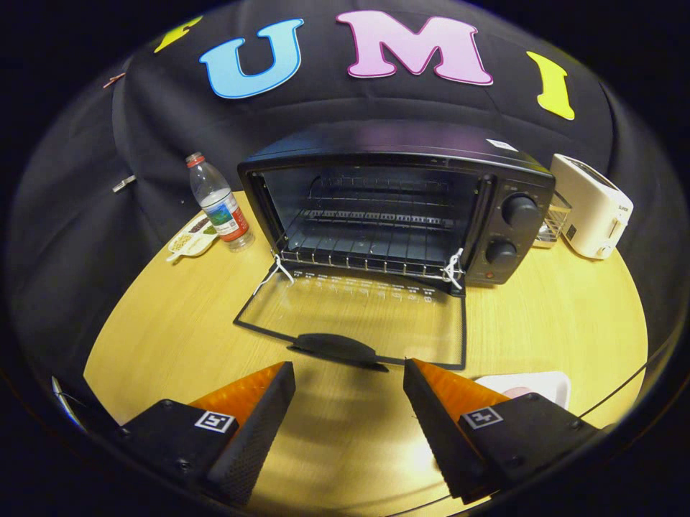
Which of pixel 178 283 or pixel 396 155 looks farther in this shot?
pixel 178 283

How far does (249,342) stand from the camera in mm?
283

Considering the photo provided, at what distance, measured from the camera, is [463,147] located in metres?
0.172

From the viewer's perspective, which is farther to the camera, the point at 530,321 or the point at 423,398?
the point at 530,321

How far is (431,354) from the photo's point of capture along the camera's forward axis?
0.231 meters

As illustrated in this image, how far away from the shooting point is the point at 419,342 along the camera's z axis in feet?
0.801

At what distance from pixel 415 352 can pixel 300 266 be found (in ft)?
0.683

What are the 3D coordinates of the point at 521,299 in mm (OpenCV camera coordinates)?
(243, 64, 246)

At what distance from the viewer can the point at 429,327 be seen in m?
0.255

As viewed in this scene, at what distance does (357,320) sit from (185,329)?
0.984 feet

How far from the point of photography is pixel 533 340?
0.202m

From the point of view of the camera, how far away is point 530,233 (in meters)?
0.176

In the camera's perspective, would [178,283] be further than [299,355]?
Yes

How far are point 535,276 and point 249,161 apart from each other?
0.422m

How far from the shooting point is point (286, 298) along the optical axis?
1.039 ft

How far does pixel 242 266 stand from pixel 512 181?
0.403 metres

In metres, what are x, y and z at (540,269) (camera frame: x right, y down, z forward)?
(0.307, 0.019, 0.267)
